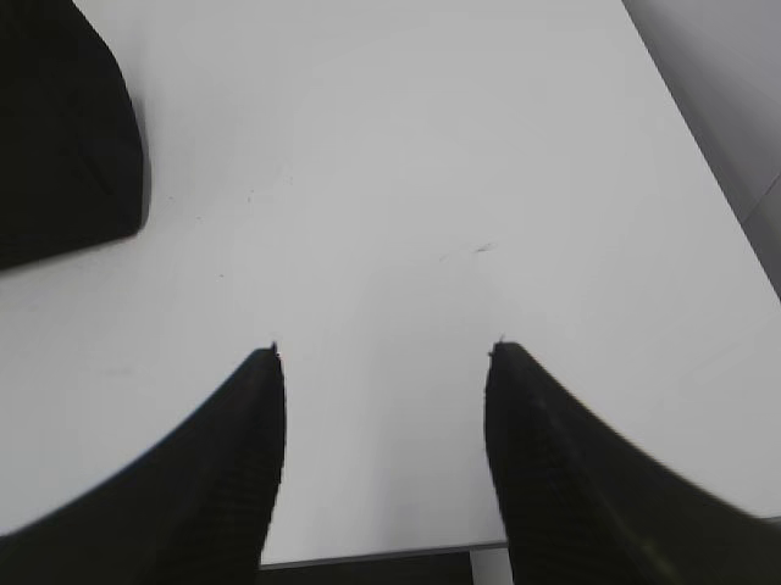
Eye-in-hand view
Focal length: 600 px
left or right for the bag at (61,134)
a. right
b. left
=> b.
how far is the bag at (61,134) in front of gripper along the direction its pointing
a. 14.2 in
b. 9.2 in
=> b.
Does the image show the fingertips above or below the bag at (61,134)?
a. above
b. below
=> b.
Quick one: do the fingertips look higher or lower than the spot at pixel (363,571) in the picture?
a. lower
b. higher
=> b.
